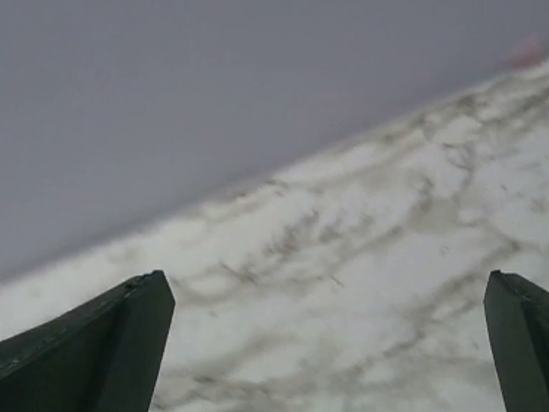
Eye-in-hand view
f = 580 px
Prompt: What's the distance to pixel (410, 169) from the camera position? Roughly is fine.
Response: Approx. 499 mm.

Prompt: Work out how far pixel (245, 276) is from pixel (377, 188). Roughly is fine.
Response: Approx. 138 mm.

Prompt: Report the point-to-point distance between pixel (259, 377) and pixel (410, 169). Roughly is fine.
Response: Approx. 218 mm.

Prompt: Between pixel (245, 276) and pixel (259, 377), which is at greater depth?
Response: Pixel (245, 276).

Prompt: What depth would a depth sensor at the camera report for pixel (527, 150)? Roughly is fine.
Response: Approx. 453 mm.

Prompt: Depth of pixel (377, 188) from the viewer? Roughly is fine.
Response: Approx. 501 mm.

